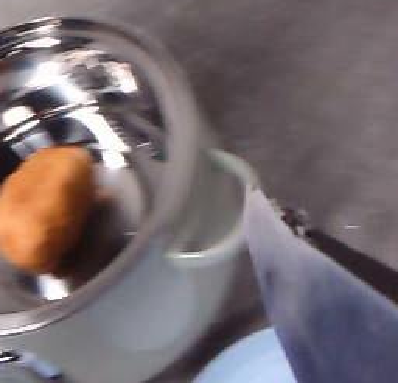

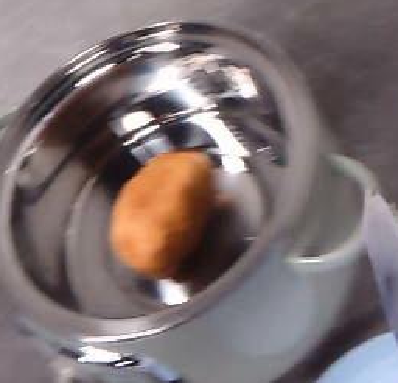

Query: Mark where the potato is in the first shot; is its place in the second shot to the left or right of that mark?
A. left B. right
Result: B
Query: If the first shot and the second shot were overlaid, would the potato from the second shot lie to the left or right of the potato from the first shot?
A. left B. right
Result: B
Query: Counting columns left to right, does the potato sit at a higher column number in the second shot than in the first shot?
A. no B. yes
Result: B
